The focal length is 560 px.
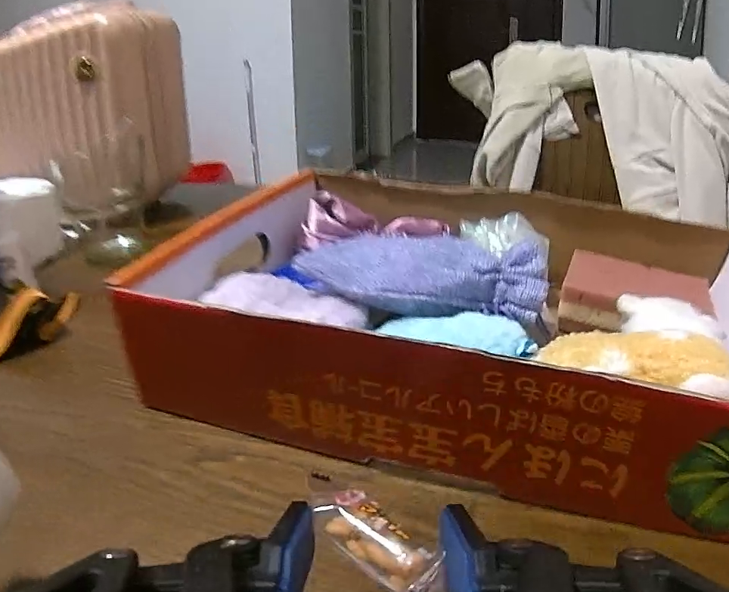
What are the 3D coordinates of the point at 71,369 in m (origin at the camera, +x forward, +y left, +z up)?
(0.319, 0.185, -0.040)

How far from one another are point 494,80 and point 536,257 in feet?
2.94

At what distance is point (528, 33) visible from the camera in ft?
13.35

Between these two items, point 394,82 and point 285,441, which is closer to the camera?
point 285,441

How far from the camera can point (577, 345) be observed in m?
0.23

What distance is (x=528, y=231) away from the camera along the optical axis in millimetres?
349

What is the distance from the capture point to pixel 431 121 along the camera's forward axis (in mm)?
4647

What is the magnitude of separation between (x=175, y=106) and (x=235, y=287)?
38.9 centimetres

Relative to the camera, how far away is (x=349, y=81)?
334.0cm

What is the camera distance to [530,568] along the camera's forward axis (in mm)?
81

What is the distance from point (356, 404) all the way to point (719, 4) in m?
2.80

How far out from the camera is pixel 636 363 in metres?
0.21

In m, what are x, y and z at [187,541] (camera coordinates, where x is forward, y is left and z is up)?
(0.201, 0.072, -0.096)

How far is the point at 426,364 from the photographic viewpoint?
0.649 ft

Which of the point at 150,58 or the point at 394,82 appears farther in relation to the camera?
the point at 394,82

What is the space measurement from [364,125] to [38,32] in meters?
3.48

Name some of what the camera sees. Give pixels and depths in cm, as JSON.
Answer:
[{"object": "snack packet", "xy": [380, 547], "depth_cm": 13.3}]

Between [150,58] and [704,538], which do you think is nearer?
[704,538]
